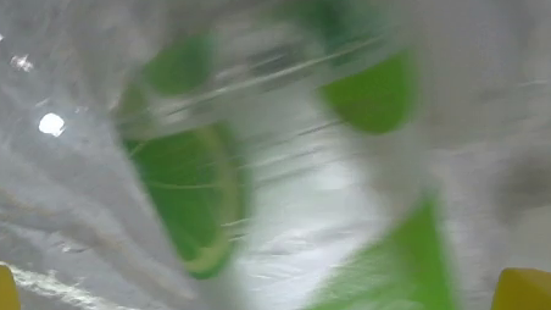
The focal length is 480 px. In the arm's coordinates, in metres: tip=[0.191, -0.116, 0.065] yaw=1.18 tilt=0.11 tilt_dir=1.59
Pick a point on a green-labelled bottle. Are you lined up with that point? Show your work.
Green-labelled bottle: at (333, 215)
Going straight down, the gripper lands at: (228, 147)
Gap right in the picture ≈ 0.018 m
Gap up in the picture ≈ 0.013 m, after correcting for the viewing angle (in raw pixels, the point is below the landing spot)
Picture right, in the arm's axes = (cos(yaw), sin(yaw)) = (cos(1.18), sin(1.18)) = (0.381, 0.925)
Picture up, in the arm's axes = (-sin(yaw), cos(yaw)) = (-0.925, 0.381)
Move = gap right * picture right + gap up * picture up = 0.018 * (0.381, 0.925) + 0.013 * (-0.925, 0.381) = (-0.005, 0.022) m
Target = tip + move = (0.191, -0.116) + (-0.005, 0.022) = (0.186, -0.094) m
Length of the move = sqrt((-0.005)^2 + 0.022^2) = 0.023 m
Lined up (within 0.02 m)? 0.023 >= 0.02, so no
